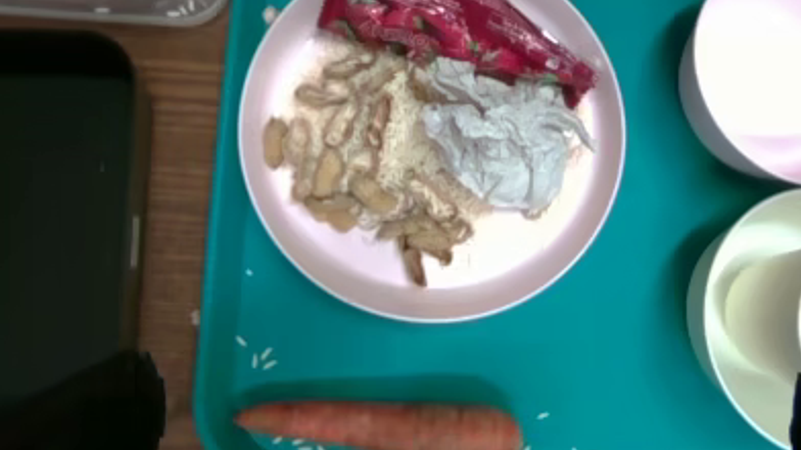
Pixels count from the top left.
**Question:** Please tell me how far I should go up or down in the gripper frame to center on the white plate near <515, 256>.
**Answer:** 12 cm down

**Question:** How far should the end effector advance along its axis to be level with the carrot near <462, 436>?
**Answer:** about 14 cm

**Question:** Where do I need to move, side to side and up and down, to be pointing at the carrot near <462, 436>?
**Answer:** 1 cm to the left, then 17 cm down

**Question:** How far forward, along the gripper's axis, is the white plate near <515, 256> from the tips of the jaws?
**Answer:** about 20 cm

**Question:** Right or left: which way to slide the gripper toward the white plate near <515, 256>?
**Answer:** right

